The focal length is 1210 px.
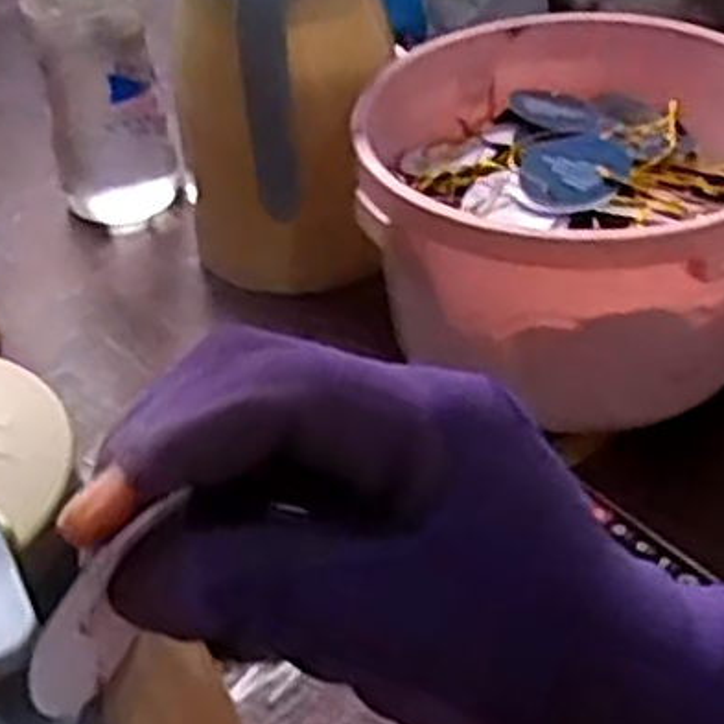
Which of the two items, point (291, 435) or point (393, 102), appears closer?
point (291, 435)

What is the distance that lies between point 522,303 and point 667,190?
10.9cm

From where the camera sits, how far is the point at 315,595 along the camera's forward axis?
0.782 ft

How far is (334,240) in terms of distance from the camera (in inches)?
27.71

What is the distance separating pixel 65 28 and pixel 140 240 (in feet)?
0.462

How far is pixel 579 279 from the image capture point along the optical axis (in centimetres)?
54.0

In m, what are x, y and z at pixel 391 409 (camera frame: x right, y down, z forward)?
(0.006, 0.010, 0.243)

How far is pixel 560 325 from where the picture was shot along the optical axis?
0.570 meters

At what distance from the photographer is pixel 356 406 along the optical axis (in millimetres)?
241

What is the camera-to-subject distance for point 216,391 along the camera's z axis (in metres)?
0.237

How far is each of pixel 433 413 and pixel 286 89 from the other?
1.431 ft

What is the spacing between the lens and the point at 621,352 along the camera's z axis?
58.2 cm

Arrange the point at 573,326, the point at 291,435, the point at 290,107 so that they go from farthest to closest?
the point at 290,107
the point at 573,326
the point at 291,435

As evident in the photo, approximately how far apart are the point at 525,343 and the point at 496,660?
353mm

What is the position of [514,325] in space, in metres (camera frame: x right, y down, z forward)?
(0.072, -0.017, 0.578)

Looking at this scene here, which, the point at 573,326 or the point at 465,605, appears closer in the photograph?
the point at 465,605

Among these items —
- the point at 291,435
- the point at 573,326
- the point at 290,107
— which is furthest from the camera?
the point at 290,107

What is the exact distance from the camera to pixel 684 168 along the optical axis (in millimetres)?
631

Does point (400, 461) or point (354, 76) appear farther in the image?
point (354, 76)

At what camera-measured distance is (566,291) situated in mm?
549

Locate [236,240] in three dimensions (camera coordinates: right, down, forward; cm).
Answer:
(-7.7, -7.5, 74.8)

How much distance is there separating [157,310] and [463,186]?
21.3cm

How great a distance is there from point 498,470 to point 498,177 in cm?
40.0
